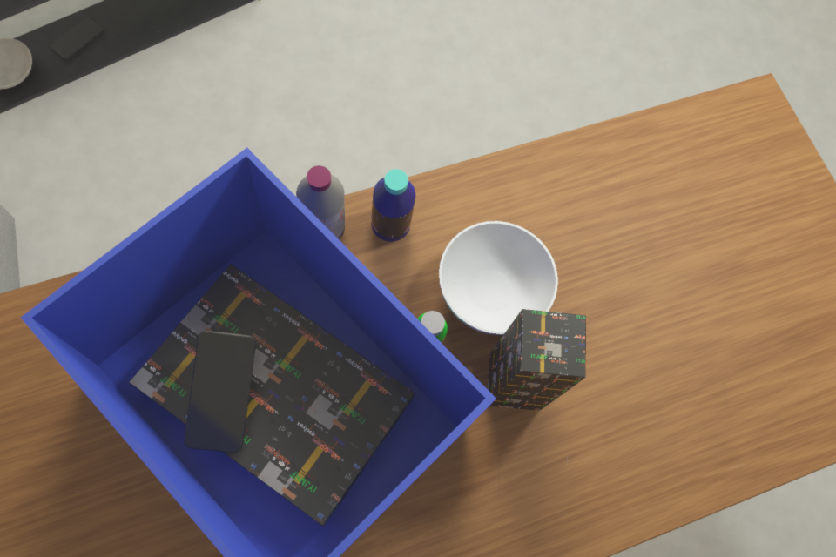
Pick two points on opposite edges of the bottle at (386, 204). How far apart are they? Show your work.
Real size ≈ 5.4 cm
Edge pixels: (372, 203), (413, 206)
Apparent size = sqrt((413 - 372)^2 + (206 - 203)^2) = 41 px
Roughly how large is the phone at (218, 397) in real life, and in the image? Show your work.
Real size ≈ 14.1 cm
Edge pixels: (212, 450), (227, 333)
Apparent size = sqrt((227 - 212)^2 + (450 - 333)^2) = 118 px
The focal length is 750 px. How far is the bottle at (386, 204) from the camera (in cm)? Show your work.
Depth = focal length * real size / apparent size = 750 * 5.4 / 41 = 98.8 cm
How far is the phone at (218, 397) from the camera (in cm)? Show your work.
Depth = focal length * real size / apparent size = 750 * 14.1 / 118 = 89.6 cm
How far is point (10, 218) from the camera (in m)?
1.916
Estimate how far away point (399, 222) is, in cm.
101.2
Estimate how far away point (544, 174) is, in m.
1.132
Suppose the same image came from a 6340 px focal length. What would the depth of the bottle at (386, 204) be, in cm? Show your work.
Depth = focal length * real size / apparent size = 6340 * 5.4 / 41 = 835.0 cm
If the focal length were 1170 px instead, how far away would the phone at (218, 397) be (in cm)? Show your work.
Depth = focal length * real size / apparent size = 1170 * 14.1 / 118 = 139.8 cm
